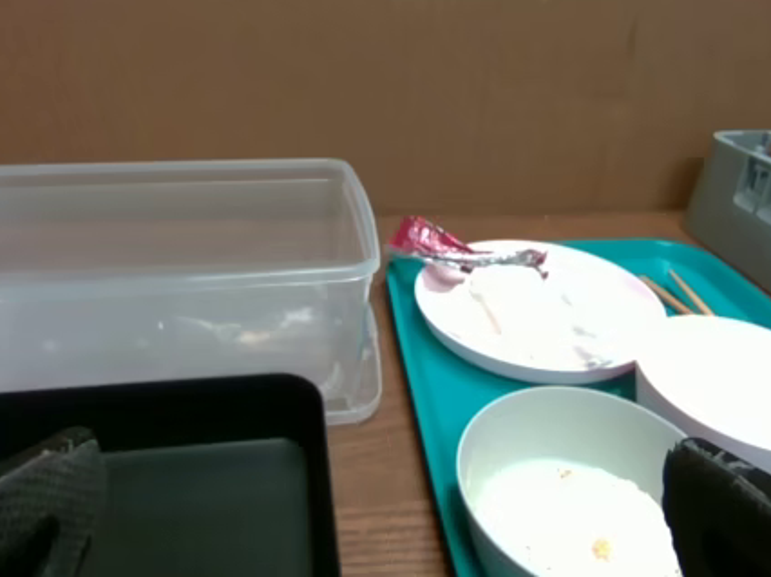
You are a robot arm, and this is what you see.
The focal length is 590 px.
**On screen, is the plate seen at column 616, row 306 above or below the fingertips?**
Above.

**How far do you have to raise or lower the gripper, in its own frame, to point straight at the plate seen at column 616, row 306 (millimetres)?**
168mm down.

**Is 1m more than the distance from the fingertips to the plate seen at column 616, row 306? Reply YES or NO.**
YES.

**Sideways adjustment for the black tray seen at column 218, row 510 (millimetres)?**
84mm left.

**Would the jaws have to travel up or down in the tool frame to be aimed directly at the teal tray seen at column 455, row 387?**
Down.

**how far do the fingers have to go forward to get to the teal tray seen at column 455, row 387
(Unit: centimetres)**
About 23.4cm.

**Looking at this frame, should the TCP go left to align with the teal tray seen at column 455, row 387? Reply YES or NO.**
NO.

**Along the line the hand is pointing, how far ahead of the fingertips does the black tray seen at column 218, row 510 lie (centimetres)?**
About 13.5cm.

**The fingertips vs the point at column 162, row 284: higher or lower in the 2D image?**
Lower.

